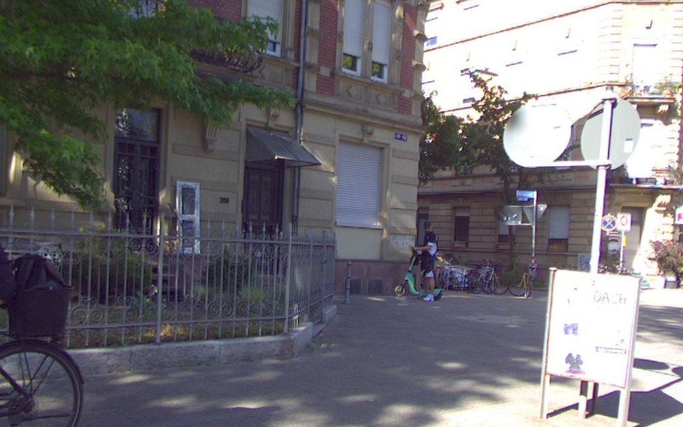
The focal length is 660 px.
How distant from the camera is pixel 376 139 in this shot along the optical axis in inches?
659

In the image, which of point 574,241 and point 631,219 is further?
point 574,241

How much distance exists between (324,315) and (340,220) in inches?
238

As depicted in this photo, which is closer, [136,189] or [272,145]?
[136,189]

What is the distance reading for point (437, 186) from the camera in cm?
3896

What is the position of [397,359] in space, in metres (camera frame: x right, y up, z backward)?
(0.64, -1.63, -7.72)

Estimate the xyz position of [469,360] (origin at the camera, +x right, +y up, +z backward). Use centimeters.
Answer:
(151, -170, -807)

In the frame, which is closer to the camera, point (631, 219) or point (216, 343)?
point (216, 343)

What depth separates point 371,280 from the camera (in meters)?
16.4

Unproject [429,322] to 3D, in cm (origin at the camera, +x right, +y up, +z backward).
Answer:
(143, -176, -1125)

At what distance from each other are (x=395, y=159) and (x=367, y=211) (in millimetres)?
1487

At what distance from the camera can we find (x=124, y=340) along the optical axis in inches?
235

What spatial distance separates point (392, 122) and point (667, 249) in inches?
758

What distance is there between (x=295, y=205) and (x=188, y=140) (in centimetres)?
303

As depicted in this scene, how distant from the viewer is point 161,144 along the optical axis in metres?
12.7

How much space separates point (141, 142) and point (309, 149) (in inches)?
148

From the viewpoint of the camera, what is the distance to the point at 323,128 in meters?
15.5

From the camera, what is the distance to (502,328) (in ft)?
37.2

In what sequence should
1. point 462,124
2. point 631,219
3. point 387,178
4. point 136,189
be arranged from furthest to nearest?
point 631,219 → point 462,124 → point 387,178 → point 136,189

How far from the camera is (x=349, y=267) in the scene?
1573 cm

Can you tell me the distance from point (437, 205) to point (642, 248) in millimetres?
10675

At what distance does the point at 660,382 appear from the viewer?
7.86 m

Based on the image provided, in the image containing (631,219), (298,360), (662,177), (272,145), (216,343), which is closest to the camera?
(216,343)
